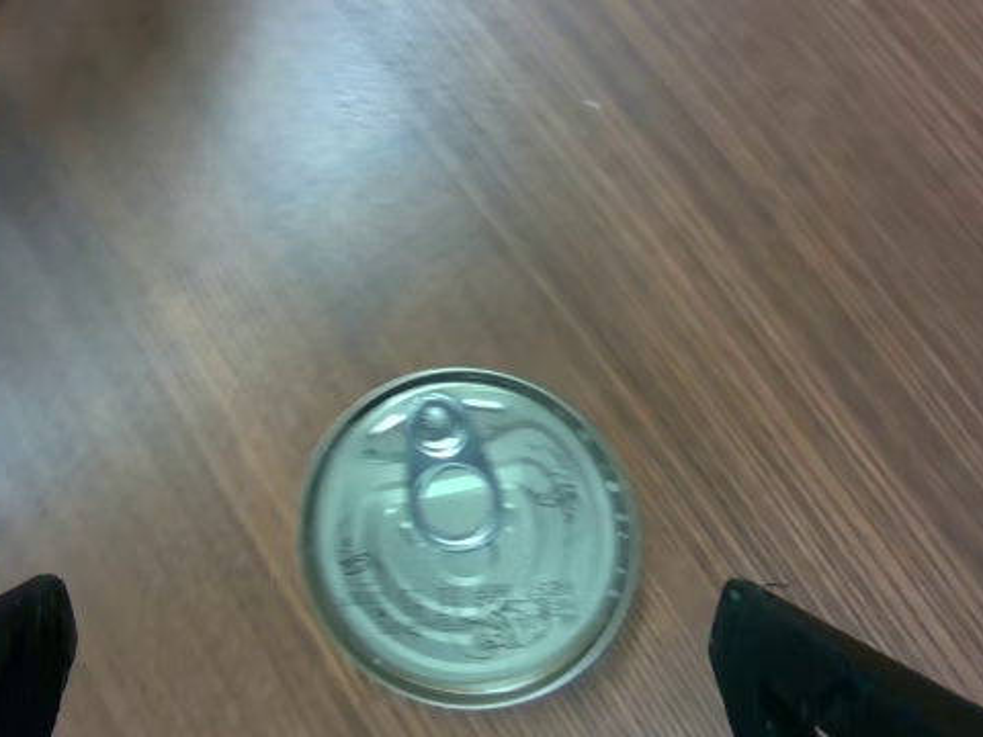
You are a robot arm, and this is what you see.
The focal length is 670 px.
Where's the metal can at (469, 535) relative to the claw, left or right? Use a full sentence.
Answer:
From the hand's current position, the metal can at (469, 535) is to the right.
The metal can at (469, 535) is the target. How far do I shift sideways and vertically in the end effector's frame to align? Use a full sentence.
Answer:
The in-plane displacement from the gripper axis to the metal can at (469, 535) amounts to 1.8 cm to the right and 3.2 cm down.
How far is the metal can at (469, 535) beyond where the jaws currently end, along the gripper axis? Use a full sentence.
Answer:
Along where the gripper points, the separation between its tips and the metal can at (469, 535) is 5.7 cm.
